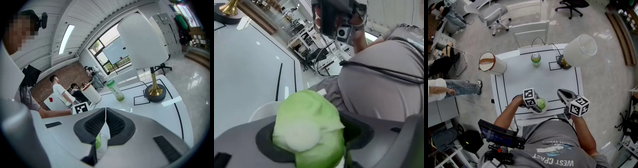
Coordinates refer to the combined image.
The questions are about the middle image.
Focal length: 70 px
Which one is more in the foreground, the point at <329, 67> or the point at <318, 121>?
Answer:
The point at <318, 121>
Farther one, the point at <336, 50> or the point at <267, 41>?
Answer:
The point at <336, 50>
Going by depth from the camera, is the point at <337, 132> the nearer one relative to the point at <278, 87>? Write 1 for yes and 0 for no.
Answer:
1
I want to know how far the point at <316, 20> is from the camera.
Answer:
11.9 centimetres
What is the distance between the point at <278, 87> and the point at <318, 121>, measured point to point?
Answer:
16.7 centimetres
Estimate how far the point at <337, 132> lies from the point at <267, 41> in the physical scene.
Answer:
38.7 centimetres
Can you estimate how far the point at <316, 20> is from the point at <336, 50>?
Answer:
377.9 centimetres
